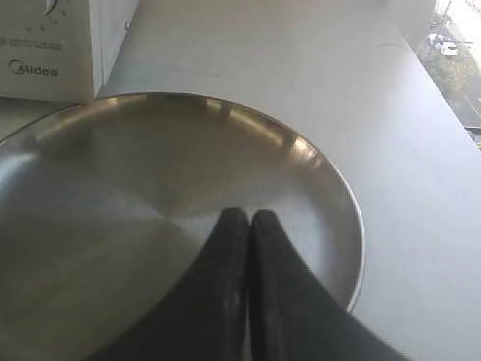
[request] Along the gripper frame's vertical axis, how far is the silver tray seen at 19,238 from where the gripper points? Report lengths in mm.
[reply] 91 mm down
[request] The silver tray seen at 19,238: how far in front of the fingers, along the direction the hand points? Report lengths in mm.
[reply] 139 mm
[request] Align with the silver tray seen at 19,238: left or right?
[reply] left
